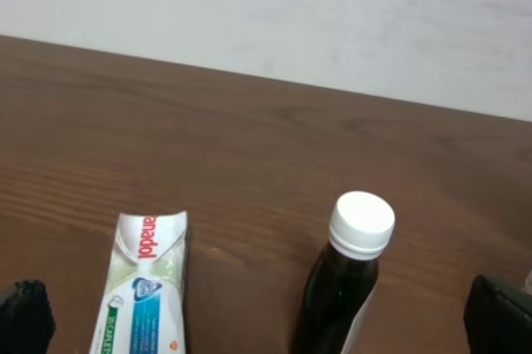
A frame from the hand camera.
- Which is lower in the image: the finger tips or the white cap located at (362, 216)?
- the finger tips
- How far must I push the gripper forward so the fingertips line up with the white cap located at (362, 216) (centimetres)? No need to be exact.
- ~11 cm
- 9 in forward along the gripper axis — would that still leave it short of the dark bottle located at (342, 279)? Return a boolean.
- false
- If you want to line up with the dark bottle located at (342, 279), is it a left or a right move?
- right
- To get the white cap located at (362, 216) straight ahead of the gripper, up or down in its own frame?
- down
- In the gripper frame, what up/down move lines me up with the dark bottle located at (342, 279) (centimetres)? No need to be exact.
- 9 cm down
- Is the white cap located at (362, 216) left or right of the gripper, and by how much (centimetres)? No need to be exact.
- 6 cm right
